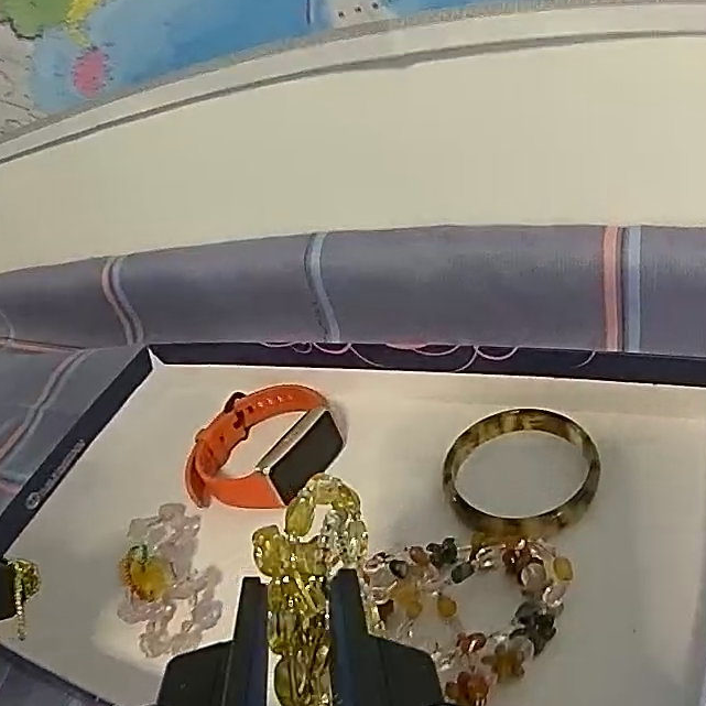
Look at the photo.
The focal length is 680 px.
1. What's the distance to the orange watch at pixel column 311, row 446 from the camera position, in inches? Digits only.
11.2
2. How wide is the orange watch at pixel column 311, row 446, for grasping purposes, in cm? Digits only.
6.9
